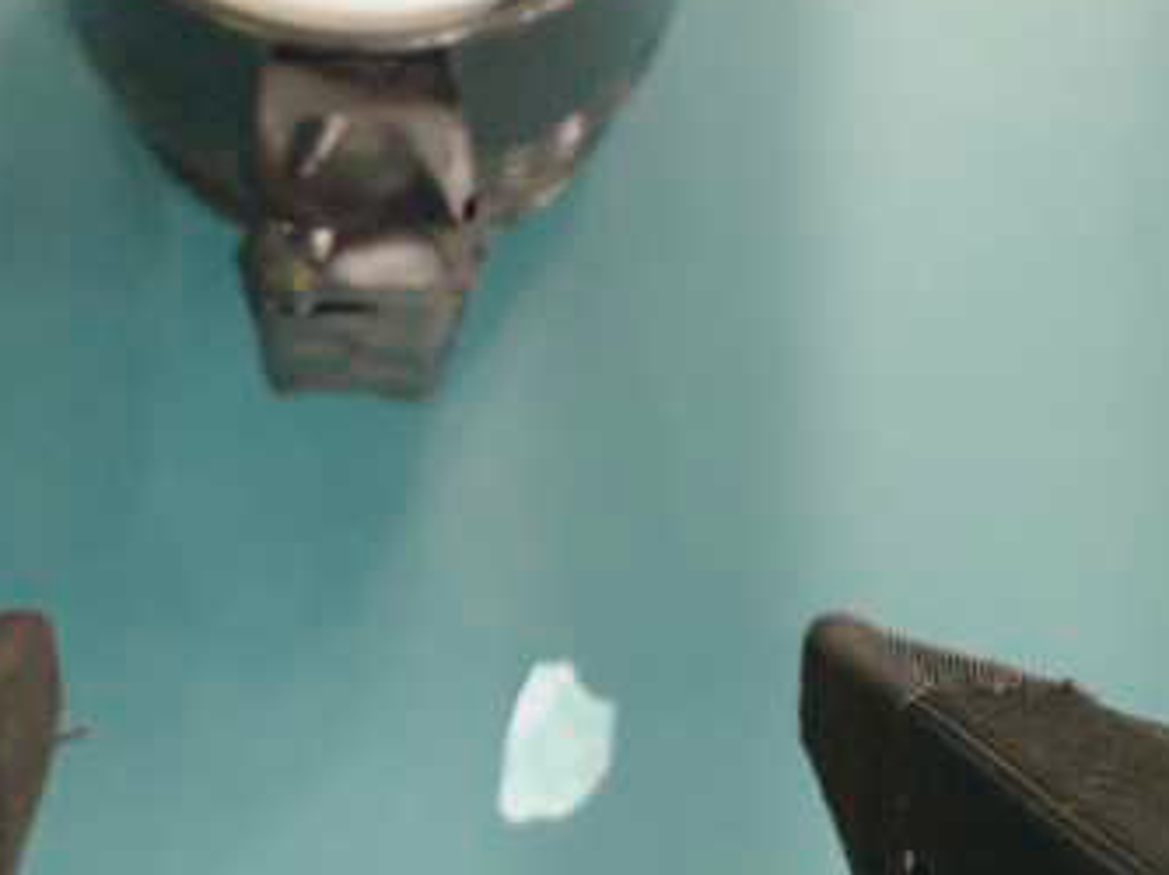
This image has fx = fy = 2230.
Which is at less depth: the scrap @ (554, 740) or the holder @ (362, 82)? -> holder
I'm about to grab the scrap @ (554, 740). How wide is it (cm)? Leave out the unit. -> 1.3
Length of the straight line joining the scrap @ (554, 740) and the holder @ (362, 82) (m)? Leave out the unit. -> 0.085
